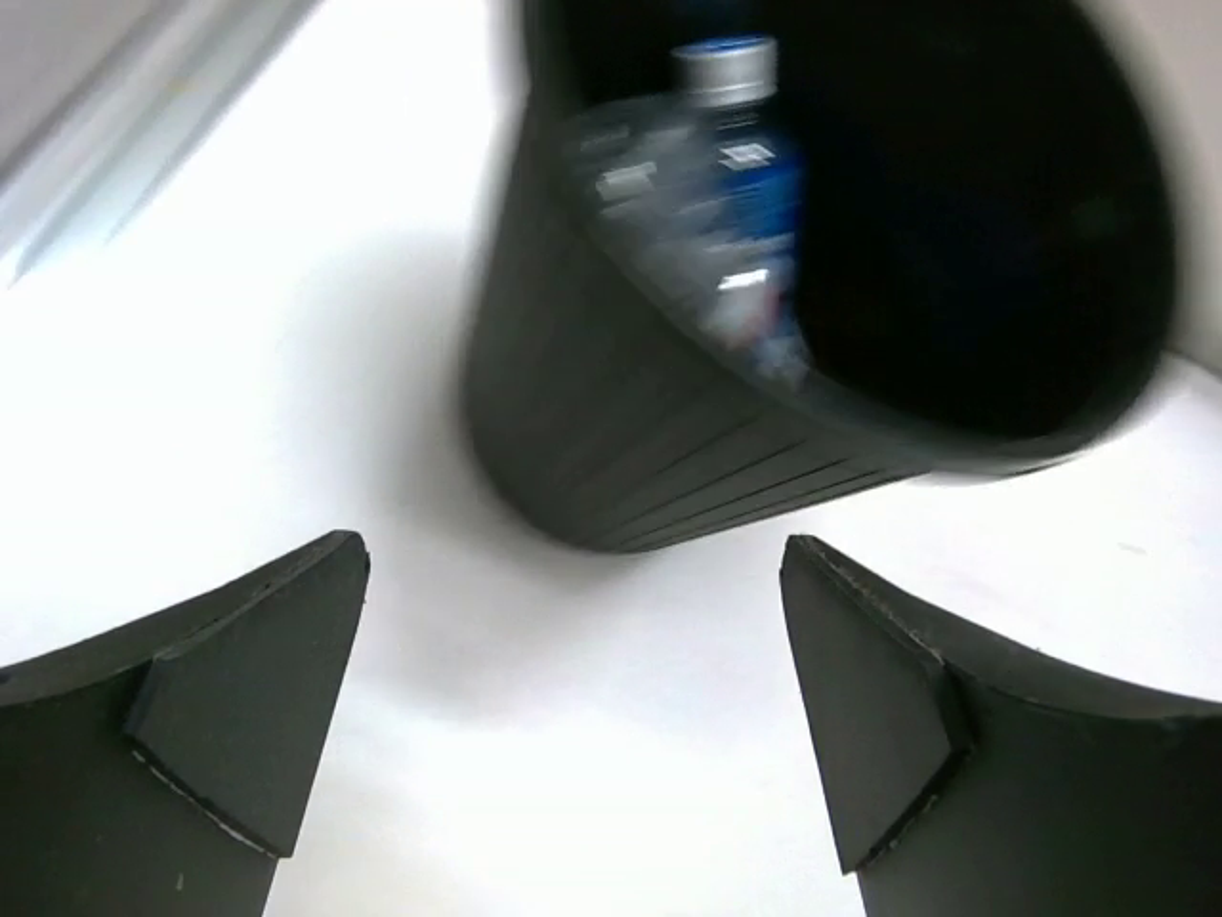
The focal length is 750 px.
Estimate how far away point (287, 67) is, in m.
0.461
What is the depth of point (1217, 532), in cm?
60.9
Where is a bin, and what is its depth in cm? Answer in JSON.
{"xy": [978, 144], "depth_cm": 31.2}
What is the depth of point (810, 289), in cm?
39.9
